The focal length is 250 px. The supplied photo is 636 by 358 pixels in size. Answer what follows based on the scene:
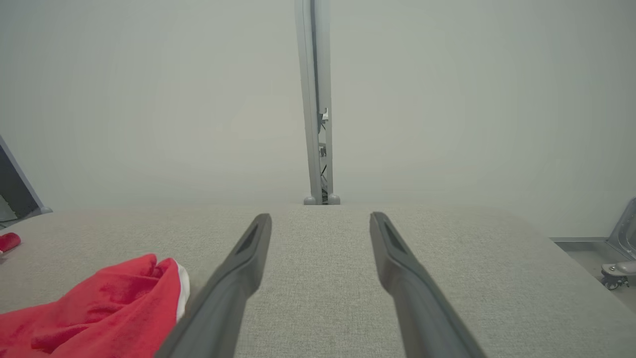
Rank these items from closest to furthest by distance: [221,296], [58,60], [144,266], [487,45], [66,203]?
[221,296] → [144,266] → [487,45] → [58,60] → [66,203]

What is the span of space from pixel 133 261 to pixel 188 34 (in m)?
0.596

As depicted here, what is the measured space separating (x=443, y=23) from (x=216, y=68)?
554mm

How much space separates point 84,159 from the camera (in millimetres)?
749

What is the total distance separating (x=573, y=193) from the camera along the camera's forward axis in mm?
704

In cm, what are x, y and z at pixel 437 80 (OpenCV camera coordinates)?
(30.0, -29.6, 60.0)

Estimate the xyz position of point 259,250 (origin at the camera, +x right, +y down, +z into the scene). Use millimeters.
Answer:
(-20, 18, 85)

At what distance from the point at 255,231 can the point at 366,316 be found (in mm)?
203

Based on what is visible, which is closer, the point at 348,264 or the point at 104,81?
the point at 348,264

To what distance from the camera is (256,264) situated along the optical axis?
0.081m

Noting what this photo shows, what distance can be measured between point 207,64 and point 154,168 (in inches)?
14.37

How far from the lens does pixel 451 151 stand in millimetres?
680

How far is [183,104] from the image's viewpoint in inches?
26.11

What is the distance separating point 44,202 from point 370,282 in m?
1.180

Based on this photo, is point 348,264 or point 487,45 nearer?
point 348,264

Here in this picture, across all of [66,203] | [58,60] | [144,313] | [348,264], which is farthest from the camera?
[66,203]

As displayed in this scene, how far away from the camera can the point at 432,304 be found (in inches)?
2.56

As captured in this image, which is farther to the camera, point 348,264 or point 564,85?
point 564,85

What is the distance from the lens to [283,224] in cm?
40.8

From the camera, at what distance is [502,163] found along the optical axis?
68.2cm

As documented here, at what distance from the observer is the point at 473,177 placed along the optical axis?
0.710 metres

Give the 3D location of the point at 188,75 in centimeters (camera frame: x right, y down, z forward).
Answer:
(-33.4, -32.3, 62.8)

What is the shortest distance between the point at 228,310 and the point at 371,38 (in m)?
0.668
